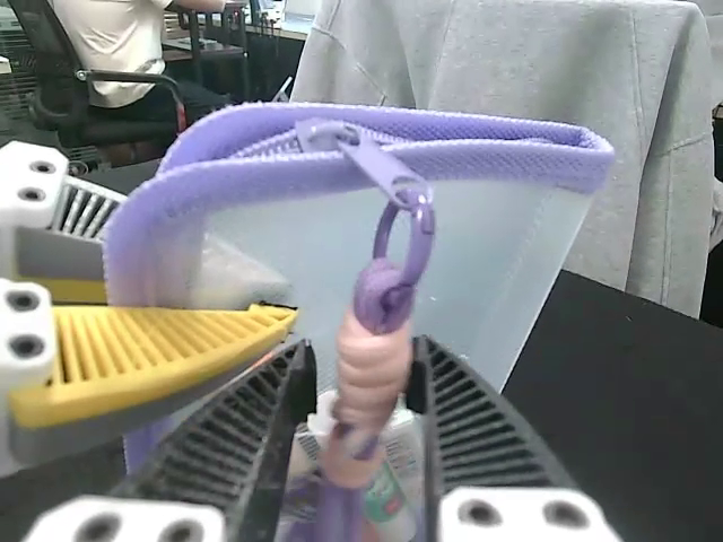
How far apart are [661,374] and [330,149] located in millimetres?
332

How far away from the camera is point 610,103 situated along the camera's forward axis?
1.840 feet

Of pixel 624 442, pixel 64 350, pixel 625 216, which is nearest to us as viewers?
pixel 64 350

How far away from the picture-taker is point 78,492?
0.272 metres

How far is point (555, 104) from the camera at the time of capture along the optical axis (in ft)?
1.924

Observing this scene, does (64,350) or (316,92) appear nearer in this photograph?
(64,350)

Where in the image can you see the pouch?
(486, 260)

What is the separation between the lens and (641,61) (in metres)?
0.532

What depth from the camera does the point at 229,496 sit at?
86mm

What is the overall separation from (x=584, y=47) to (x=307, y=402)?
56.2 centimetres

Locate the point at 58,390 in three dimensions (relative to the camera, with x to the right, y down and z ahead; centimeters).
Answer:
(-6.0, 2.5, 10.4)

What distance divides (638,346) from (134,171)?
0.606 meters

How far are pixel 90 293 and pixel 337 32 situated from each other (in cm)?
63.4

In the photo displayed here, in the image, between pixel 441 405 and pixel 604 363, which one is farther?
pixel 604 363

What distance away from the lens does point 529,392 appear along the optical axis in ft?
1.106

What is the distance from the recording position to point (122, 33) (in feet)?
4.806

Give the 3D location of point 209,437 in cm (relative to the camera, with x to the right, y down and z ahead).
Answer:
(-2.7, 3.2, 9.5)

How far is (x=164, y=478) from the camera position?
8.6 cm
